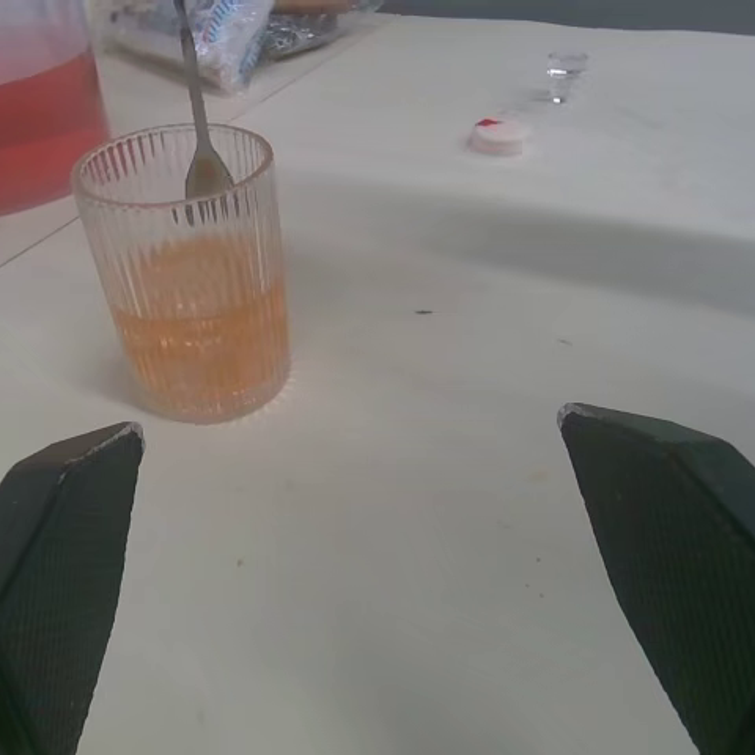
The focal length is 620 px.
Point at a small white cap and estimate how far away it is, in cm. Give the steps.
Location: (493, 137)
Edge pixels: (471, 134), (526, 139)
Apparent size = √((526 − 471)² + (139 − 134)²) = 55 px
True size ≈ 3.5 cm
Distance from the camera = focal length × true size / apparent size = 620 × 3.5 / 55 = 39.5 cm
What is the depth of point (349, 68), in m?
0.56
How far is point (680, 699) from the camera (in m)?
0.07
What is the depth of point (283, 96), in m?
0.51
